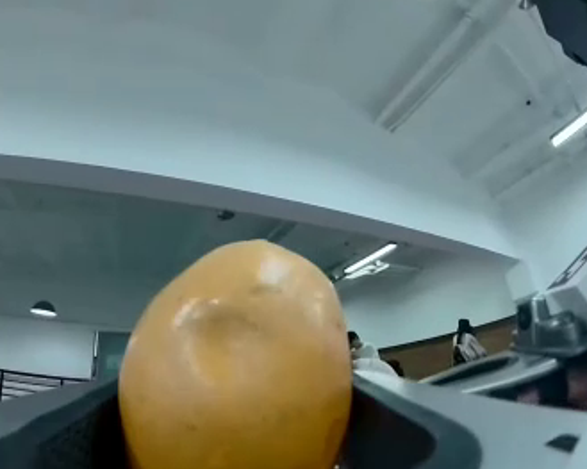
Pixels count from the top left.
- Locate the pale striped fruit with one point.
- This photo doesn't show any pale striped fruit.
- Point to the round orange fruit.
- (x=236, y=393)
